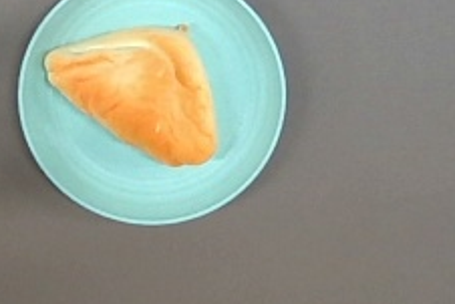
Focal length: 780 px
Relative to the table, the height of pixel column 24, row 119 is 2.1cm.
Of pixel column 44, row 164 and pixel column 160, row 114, pixel column 44, row 164 is lower.
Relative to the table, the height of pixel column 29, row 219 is 0.0cm.
